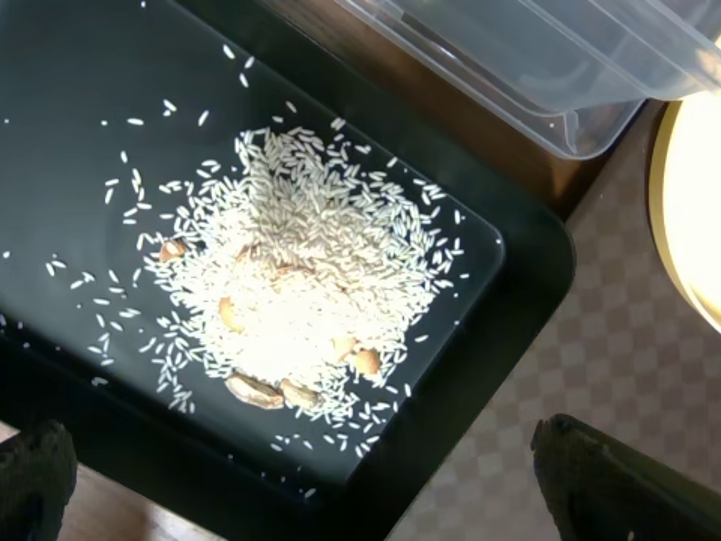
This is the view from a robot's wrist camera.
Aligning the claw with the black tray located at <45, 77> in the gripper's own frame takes 10.7 cm left and 5.6 cm up.
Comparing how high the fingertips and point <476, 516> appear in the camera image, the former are higher.
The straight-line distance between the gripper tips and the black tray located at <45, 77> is 19.1 cm.
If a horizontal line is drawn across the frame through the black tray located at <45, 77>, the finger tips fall below it.
